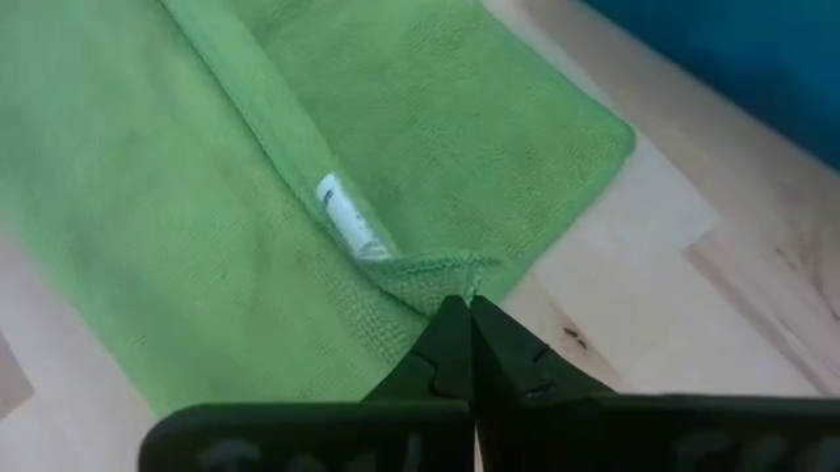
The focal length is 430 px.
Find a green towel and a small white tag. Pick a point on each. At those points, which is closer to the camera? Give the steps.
Green towel: pixel (188, 106), depth ≈ 18.6 cm
Small white tag: pixel (355, 228), depth ≈ 16.4 cm
Depths: 16.4 < 18.6
Closer to the camera: small white tag
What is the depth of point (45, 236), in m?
0.186
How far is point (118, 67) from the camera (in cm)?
19.1
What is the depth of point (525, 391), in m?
0.061
